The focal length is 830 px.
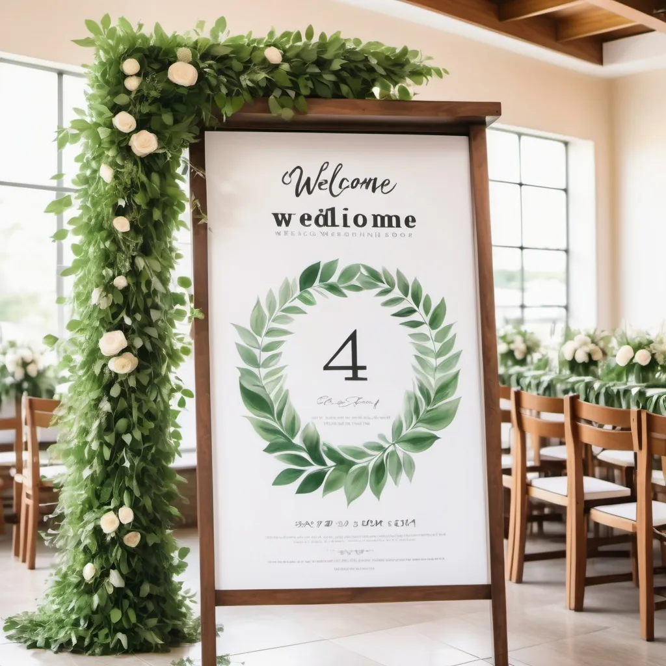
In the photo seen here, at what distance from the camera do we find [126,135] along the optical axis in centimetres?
277

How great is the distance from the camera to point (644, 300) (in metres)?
8.41

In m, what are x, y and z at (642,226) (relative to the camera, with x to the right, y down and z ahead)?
(3.12, -1.07, 8.43)

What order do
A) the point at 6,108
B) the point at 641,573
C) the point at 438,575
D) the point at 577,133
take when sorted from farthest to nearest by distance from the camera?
the point at 577,133
the point at 6,108
the point at 641,573
the point at 438,575

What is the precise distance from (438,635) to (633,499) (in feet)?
4.11

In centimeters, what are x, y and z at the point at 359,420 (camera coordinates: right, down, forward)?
(8, 27, 262)

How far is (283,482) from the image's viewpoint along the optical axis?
2.57 metres

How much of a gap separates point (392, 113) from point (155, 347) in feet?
3.82

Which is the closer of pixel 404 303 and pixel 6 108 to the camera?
pixel 404 303

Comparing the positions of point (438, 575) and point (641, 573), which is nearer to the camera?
point (438, 575)

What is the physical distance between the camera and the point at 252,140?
2637 millimetres

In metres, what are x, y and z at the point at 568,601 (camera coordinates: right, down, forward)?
(1.06, 1.21, 3.78)

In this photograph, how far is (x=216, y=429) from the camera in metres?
2.56

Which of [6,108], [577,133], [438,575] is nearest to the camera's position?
[438,575]

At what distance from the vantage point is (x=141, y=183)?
9.36 ft

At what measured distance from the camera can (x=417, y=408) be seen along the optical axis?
264cm

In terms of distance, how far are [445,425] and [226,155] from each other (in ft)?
3.59

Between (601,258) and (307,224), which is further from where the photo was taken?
(601,258)

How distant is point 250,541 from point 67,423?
0.94 meters

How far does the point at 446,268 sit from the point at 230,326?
0.71 meters

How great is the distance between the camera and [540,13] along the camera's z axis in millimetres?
6898

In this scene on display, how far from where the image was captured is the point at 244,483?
256 cm

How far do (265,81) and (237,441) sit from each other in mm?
1135
